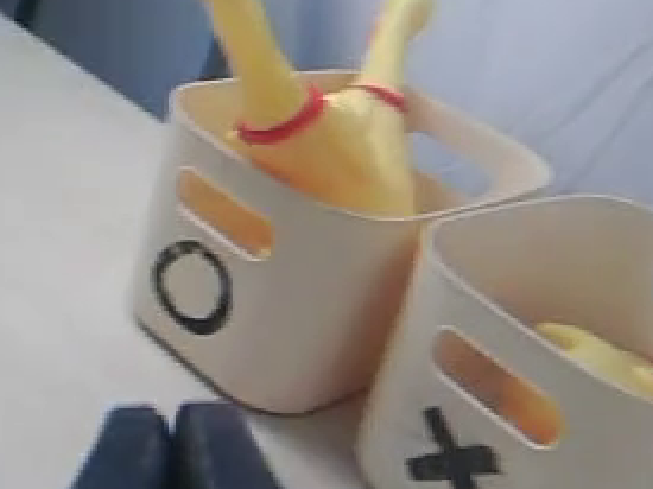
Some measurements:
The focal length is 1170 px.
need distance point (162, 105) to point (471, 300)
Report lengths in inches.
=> 38.6 inches
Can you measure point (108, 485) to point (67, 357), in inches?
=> 23.5 inches
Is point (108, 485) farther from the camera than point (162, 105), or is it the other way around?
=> point (162, 105)
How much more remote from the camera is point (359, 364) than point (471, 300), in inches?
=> 4.1 inches
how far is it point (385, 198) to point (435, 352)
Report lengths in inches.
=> 4.7 inches
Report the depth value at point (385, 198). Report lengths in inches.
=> 27.4 inches
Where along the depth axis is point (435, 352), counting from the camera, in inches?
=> 24.2 inches
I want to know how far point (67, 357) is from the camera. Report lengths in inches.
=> 26.6 inches
